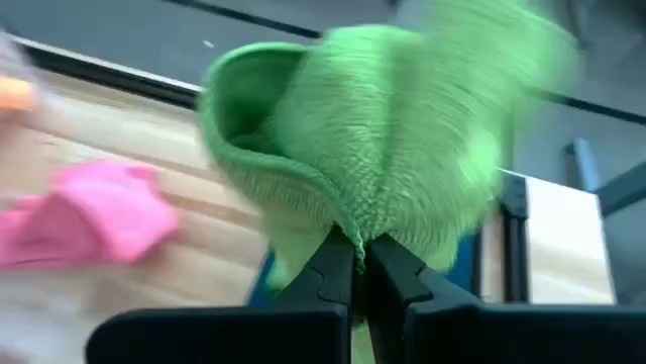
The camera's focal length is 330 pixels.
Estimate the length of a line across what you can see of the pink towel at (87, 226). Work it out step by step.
Actual size ≈ 10.4 cm
Endpoints: (83, 165), (90, 264)
Size in pixels = √((90 - 83)² + (264 - 165)²) = 99 px
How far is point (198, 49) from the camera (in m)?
1.722
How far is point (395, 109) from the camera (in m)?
0.119
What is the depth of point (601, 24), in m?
2.248
